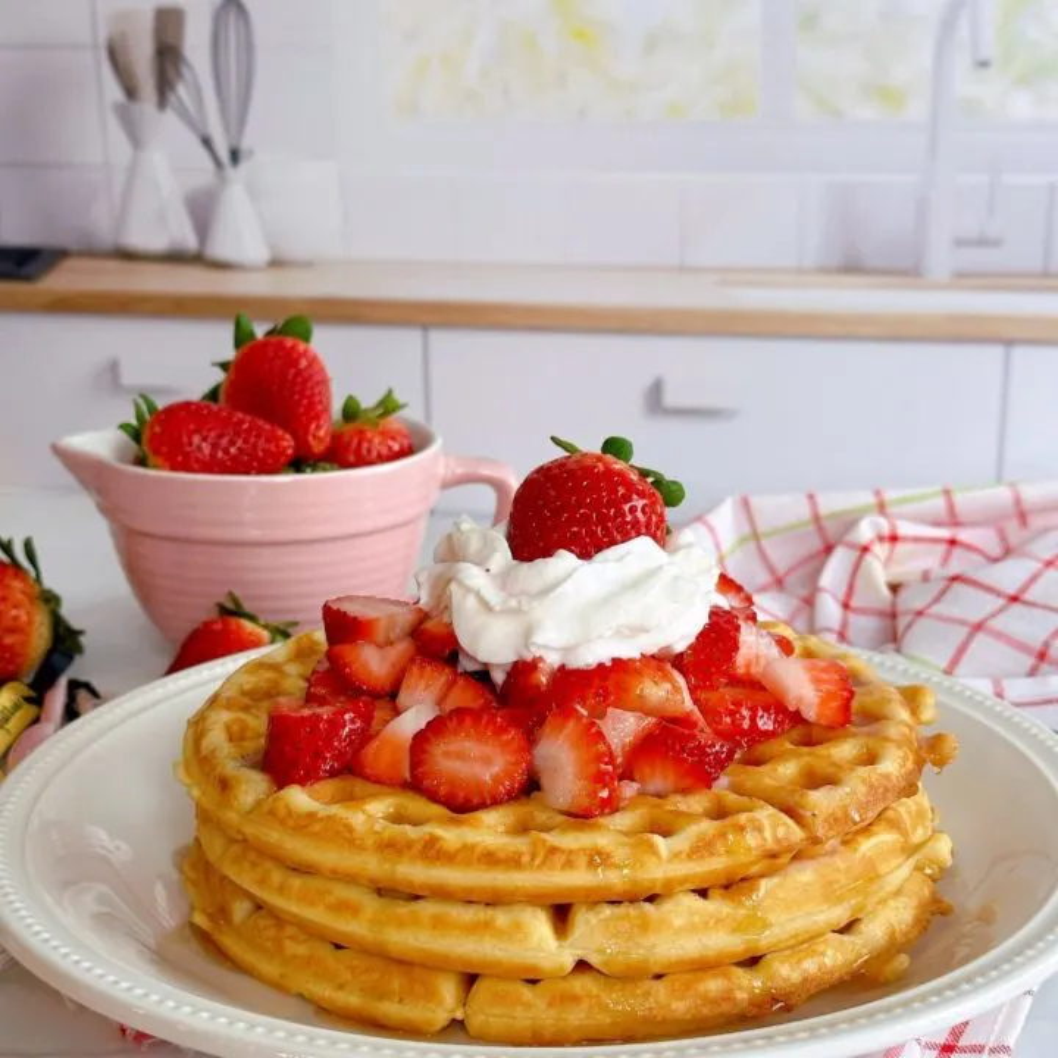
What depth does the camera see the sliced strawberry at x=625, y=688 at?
22.7in
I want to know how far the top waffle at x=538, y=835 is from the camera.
21.2in
